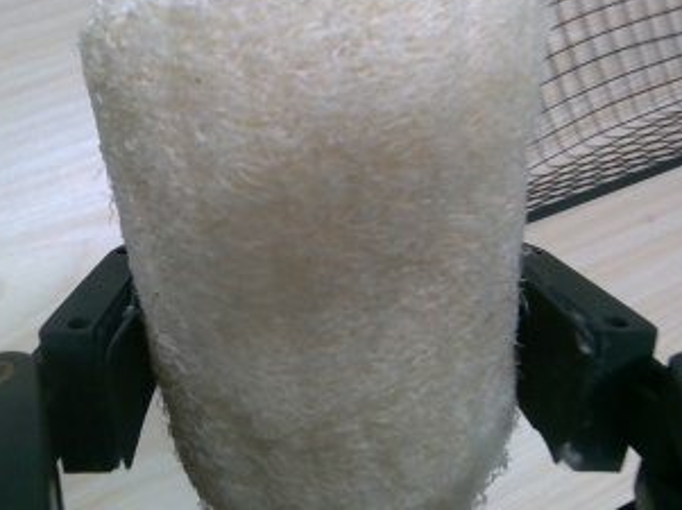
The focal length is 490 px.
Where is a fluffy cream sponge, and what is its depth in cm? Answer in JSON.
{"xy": [313, 96], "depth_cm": 5.1}
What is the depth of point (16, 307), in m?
0.229
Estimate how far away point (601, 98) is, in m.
0.276
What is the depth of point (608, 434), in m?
0.071
